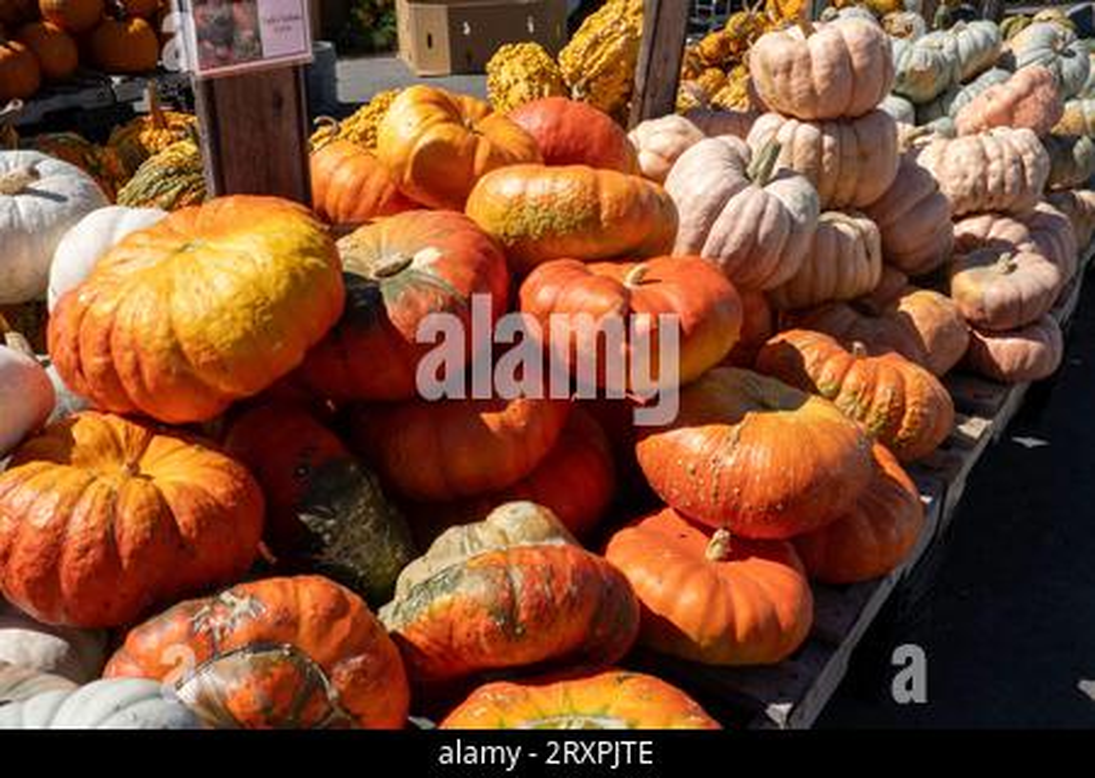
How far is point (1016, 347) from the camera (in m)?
3.646
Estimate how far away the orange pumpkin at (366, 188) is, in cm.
270.9
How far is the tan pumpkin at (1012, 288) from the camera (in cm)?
360.9
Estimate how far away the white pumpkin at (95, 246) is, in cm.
231.1
